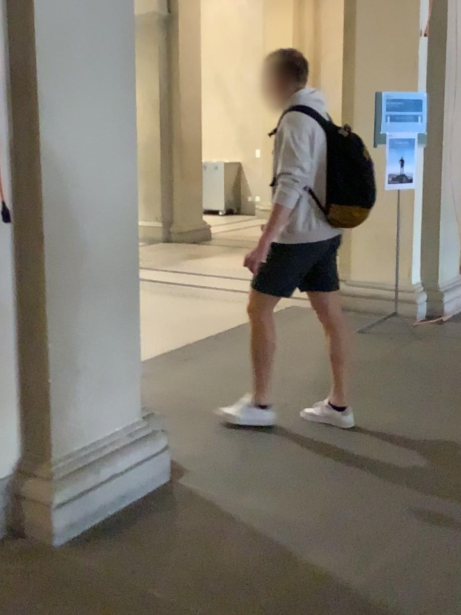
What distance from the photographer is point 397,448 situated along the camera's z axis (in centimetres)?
393

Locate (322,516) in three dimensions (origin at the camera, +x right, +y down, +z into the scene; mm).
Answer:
(361, 826, 3266)

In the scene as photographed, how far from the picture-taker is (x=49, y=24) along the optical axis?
9.15 feet

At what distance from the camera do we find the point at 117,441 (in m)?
3.40

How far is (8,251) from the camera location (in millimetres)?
2913

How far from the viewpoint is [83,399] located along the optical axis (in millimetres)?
3224

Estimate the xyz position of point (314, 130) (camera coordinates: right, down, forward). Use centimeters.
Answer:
(40, -85, 381)

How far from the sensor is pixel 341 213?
3.87 meters

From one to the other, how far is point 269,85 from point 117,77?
1.01 meters

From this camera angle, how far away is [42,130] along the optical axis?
9.33 ft

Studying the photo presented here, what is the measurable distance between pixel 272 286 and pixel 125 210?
3.22 ft

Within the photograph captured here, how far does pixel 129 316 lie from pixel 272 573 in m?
1.18

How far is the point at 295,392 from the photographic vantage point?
4633 mm

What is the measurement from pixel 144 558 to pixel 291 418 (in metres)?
1.50

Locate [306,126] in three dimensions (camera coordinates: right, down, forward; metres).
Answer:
(0.37, -0.87, 3.83)

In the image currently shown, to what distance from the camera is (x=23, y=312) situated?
297cm
